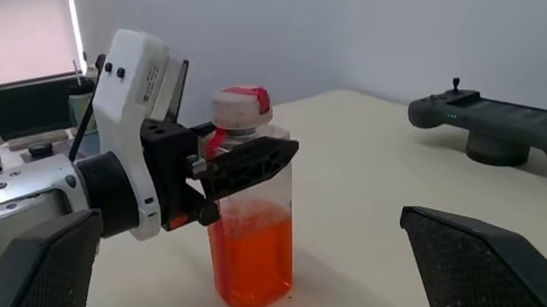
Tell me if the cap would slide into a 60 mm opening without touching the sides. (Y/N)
Y

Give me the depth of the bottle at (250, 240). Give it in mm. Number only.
304

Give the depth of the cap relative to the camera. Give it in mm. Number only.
264

